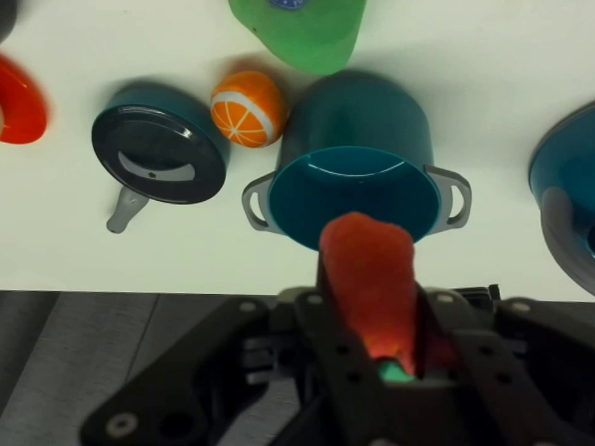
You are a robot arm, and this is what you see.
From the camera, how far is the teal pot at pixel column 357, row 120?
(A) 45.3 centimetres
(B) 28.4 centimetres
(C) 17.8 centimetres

(B)

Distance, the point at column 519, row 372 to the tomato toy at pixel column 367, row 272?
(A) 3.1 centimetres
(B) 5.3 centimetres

(B)

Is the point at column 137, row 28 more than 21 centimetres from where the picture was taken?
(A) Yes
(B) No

(A)

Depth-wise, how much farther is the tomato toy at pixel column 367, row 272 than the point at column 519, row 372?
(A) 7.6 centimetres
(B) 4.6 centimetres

(B)

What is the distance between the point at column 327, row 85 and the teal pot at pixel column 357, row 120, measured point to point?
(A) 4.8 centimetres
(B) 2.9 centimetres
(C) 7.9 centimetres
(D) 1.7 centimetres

(A)

